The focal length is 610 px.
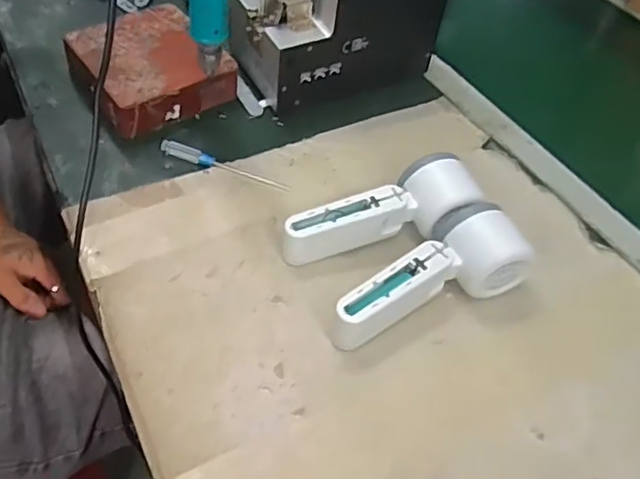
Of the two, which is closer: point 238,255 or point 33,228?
point 238,255

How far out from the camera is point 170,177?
1.780 ft

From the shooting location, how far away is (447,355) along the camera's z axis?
459mm

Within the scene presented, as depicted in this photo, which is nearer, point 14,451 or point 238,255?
point 238,255

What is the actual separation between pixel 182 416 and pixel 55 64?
42.7cm

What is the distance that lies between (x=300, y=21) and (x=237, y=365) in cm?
33.4

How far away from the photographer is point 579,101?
3.340 ft

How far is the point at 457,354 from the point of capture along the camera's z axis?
461 mm

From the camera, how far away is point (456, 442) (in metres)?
0.415

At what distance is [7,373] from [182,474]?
28.2 centimetres

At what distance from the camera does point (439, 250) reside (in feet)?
1.528

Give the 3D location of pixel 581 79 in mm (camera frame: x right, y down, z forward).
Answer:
(409, -254, 1006)

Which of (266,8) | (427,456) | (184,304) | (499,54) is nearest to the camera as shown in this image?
(427,456)

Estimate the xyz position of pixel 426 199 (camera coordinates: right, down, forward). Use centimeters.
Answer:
(8.5, -3.3, 50.7)

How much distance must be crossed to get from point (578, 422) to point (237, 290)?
0.830 feet

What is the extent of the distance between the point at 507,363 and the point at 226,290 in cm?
21.2

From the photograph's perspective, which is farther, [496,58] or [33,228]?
[496,58]

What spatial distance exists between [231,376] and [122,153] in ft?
0.813

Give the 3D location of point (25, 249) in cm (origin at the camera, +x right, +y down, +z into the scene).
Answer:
(-32.5, 1.1, 64.5)

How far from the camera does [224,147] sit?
0.572 m

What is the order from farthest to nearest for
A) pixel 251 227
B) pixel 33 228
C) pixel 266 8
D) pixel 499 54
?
pixel 499 54 → pixel 33 228 → pixel 266 8 → pixel 251 227

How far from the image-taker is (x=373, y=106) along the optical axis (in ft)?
2.096

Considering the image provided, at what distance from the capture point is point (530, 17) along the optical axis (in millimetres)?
1033
